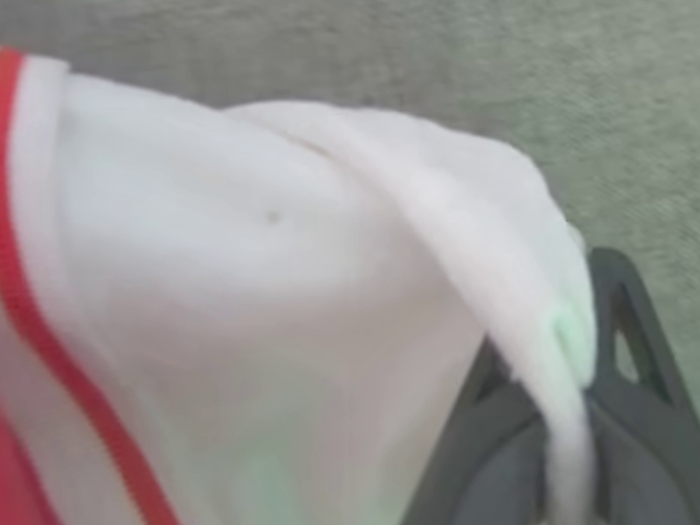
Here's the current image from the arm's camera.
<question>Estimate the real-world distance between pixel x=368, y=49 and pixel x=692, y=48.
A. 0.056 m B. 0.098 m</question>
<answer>A. 0.056 m</answer>
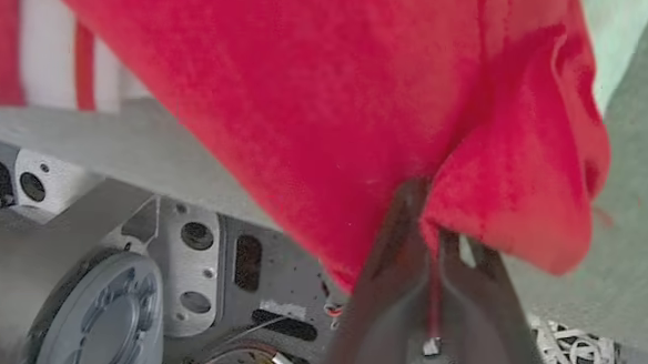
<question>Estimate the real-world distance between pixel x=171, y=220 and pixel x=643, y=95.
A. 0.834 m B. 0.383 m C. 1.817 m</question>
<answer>B. 0.383 m</answer>
